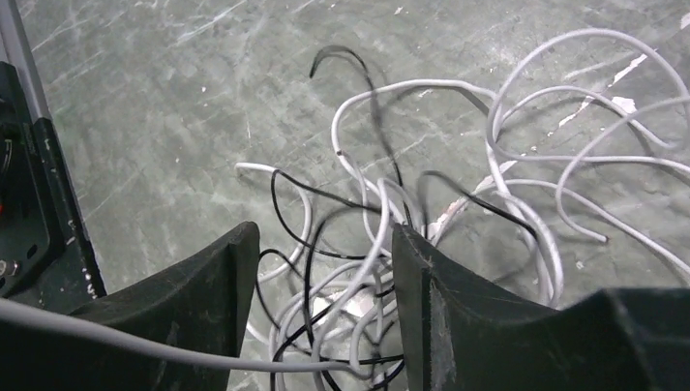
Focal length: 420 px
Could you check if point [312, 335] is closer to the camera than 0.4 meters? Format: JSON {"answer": true}
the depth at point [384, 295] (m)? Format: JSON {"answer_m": 0.174}
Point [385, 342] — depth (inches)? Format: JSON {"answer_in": 6.7}
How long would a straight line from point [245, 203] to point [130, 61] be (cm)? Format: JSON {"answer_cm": 15.2}
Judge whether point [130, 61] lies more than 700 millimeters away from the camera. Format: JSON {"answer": false}
